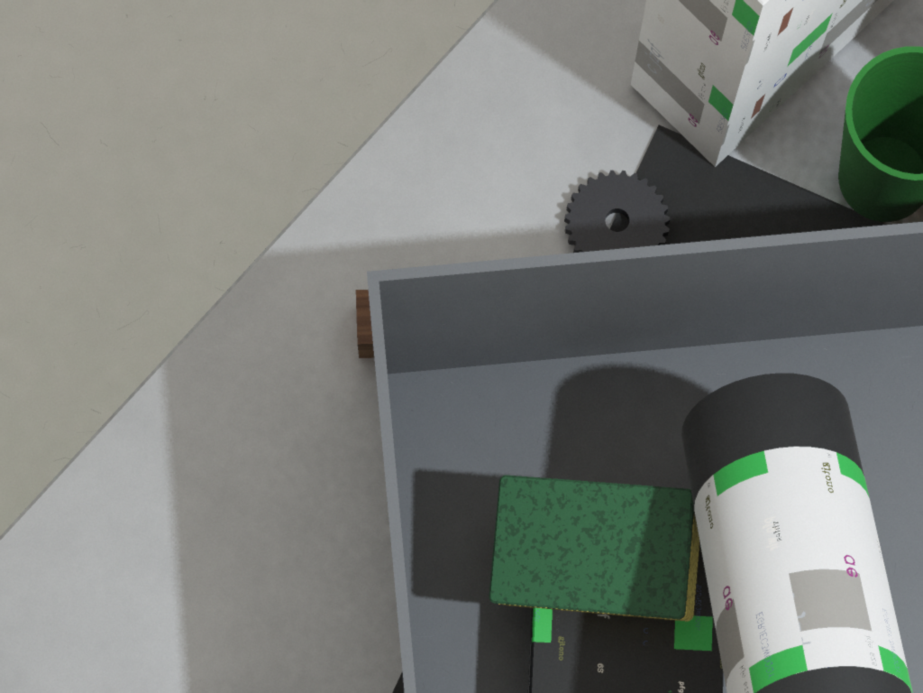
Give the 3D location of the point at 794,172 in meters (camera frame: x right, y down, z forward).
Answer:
(0.165, -0.086, 1.424)

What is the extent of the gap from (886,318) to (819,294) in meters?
0.070

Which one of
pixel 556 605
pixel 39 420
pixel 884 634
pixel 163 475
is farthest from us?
pixel 39 420

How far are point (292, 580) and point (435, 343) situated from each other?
13.5 cm

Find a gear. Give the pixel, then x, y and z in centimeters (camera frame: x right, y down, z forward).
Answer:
[616,200], at (7.6, -7.1, 141.1)

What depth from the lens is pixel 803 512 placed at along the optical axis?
4.000ft

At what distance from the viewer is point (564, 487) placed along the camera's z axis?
1.301m

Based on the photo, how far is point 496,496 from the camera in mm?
1380

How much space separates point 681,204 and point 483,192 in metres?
0.098

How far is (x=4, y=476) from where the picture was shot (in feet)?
6.920

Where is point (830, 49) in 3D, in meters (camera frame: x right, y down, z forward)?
(0.181, -0.146, 1.414)

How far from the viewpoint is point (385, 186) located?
4.663 feet

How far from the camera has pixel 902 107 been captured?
1.390 metres

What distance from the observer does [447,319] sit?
1306 mm

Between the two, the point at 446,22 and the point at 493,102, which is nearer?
the point at 493,102

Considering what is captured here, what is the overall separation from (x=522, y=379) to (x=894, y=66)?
0.232m

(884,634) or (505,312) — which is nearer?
(884,634)

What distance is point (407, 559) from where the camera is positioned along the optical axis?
54.03 inches
